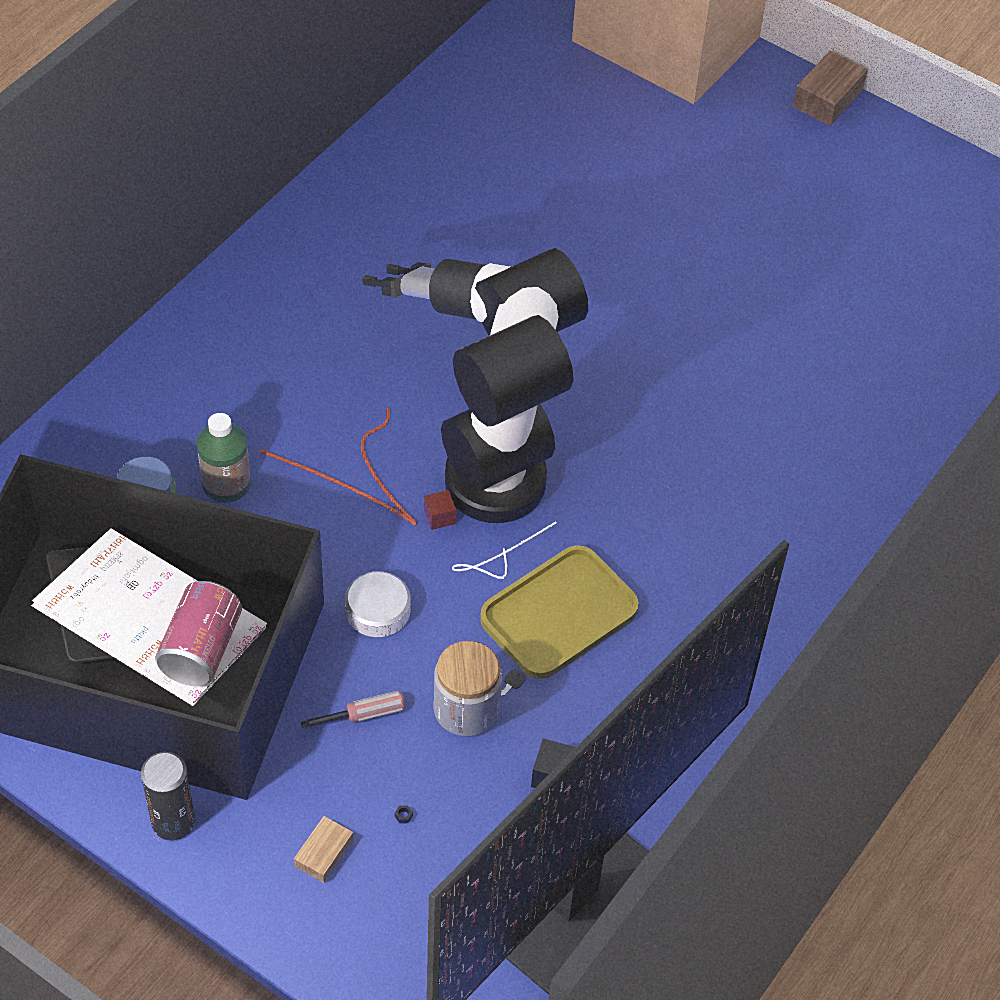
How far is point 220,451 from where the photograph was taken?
2822 millimetres

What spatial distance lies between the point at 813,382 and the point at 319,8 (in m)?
0.883

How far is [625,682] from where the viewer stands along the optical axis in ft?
9.062

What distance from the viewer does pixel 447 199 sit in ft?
10.637

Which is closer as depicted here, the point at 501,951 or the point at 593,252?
the point at 501,951

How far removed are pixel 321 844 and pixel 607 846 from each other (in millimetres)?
367

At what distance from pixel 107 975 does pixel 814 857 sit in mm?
1107

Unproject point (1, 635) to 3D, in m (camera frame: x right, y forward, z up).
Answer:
(-0.642, 2.765, -0.174)

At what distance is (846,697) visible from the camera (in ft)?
7.978

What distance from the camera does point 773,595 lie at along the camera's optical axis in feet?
7.802

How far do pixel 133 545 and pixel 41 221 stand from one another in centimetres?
43.3

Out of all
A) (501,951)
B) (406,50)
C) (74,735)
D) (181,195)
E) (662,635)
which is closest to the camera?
(501,951)

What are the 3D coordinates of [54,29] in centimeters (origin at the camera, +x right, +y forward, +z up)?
(-92.9, 448.2, 98.2)

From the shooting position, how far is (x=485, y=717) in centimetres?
267.7

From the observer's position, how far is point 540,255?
9.357ft

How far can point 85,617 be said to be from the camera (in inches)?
103.57

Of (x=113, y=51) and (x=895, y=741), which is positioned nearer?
(x=113, y=51)
